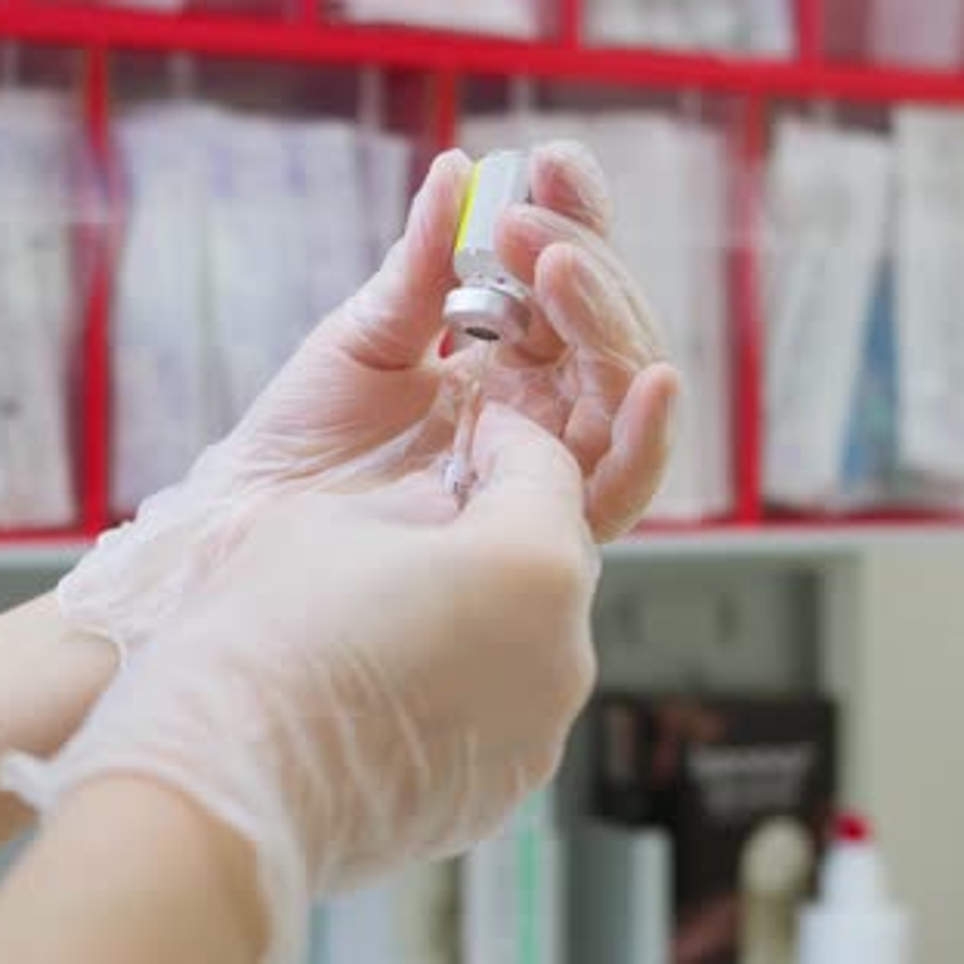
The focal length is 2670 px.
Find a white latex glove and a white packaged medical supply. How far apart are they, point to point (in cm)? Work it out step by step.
White latex glove: at (412, 390), depth: about 77.4 cm
White packaged medical supply: at (950, 295), depth: about 110.1 cm
Difference across the image: about 22.0 cm
Depth difference = 110.1 - 77.4 = 32.7 cm
Straight-line distance = sqrt(difference across the image^2 + depth difference^2) = sqrt(22.0^2 + 32.7^2) = 39.4 cm
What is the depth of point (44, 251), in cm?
99.3
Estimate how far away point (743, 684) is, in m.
1.222
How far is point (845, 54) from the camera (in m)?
1.122
